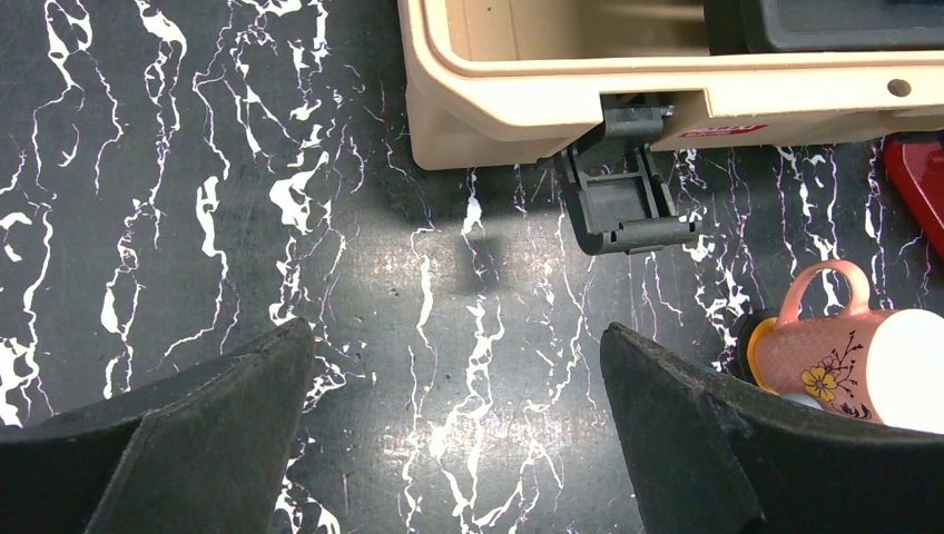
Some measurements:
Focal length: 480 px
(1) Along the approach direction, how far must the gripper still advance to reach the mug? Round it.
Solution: 6 cm
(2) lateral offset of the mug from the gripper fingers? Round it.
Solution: 25 cm right
